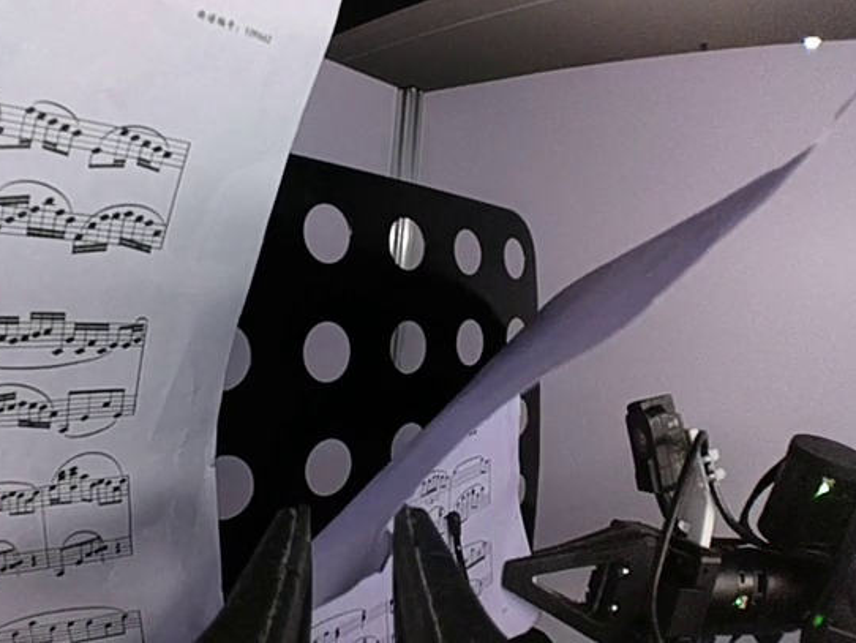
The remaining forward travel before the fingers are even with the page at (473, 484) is 98 millimetres.
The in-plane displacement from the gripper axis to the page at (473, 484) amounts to 55 millimetres to the right and 104 millimetres down.
